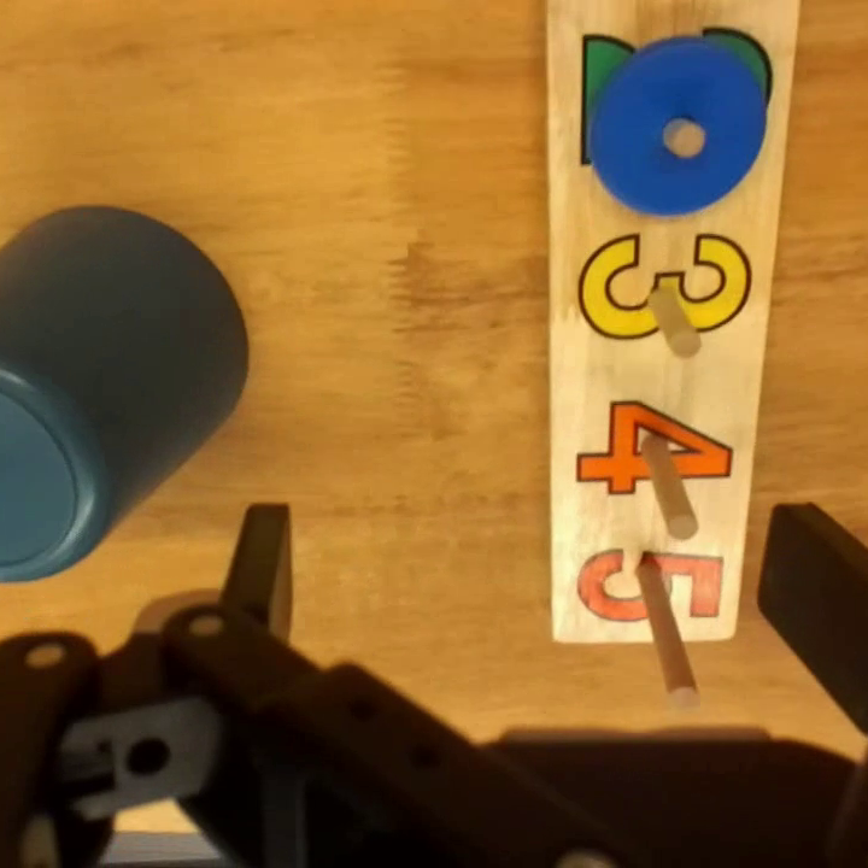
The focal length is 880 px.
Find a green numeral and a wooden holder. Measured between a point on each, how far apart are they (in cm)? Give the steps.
Green numeral: at (599, 66), depth: about 20.6 cm
Wooden holder: at (626, 371), depth: about 23.8 cm
Offset across the image: about 7.0 cm
Depth offset = 23.8 - 20.6 = 3.2 cm
Straight-line distance = sqrt(offset across the image^2 + depth offset^2) = sqrt(7.0^2 + 3.2^2) = 7.7 cm
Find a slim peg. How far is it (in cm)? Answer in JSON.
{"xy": [668, 488], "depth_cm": 24.3}
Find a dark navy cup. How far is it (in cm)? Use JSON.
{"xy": [83, 336], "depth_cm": 18.8}
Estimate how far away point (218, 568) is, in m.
0.285
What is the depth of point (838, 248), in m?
0.221
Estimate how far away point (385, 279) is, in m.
0.237
